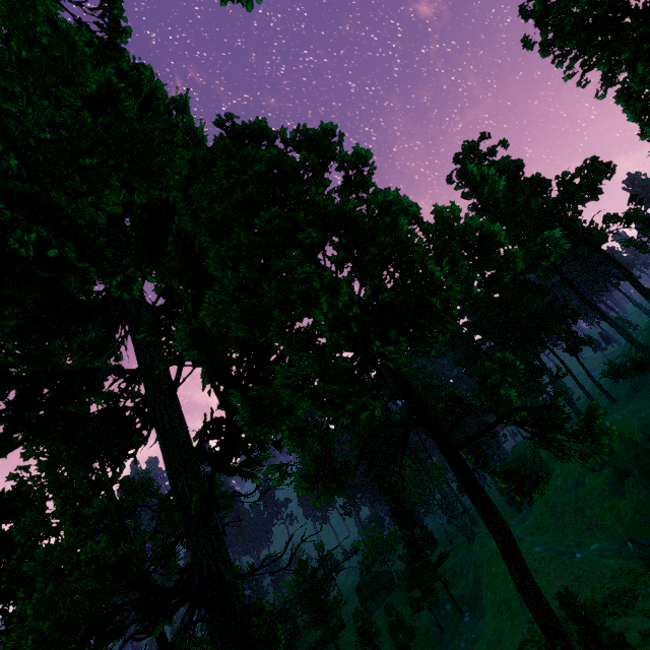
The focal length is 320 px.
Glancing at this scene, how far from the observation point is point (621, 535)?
2894 centimetres

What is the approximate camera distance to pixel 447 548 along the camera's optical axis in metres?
58.1

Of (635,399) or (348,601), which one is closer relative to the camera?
(635,399)

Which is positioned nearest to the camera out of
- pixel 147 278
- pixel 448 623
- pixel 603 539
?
pixel 147 278

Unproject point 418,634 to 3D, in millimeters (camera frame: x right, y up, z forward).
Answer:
(11843, -38984, 40969)

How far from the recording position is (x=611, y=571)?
2608 cm

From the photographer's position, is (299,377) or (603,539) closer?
(299,377)

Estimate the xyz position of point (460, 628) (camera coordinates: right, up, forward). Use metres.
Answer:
(15.80, -35.33, 37.88)

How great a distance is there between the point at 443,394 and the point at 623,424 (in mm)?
35915

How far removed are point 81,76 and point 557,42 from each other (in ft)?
76.8

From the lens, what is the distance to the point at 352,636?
52.4 metres

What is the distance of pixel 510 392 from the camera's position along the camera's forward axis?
8.05 meters

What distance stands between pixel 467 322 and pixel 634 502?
31.9m

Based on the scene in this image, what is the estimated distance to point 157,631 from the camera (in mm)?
12250

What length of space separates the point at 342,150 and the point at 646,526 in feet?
122

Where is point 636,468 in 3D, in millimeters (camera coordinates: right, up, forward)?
(28241, -13038, 29484)

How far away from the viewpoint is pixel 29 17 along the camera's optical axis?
4.55 m

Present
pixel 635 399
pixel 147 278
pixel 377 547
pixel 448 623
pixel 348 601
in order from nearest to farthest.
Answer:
pixel 147 278 < pixel 448 623 < pixel 635 399 < pixel 377 547 < pixel 348 601

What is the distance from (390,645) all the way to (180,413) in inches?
1906

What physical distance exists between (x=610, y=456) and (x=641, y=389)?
71.8 ft

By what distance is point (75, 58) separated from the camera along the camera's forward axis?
4.80 meters

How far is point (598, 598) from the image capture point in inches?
822

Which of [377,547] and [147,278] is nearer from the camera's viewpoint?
[147,278]
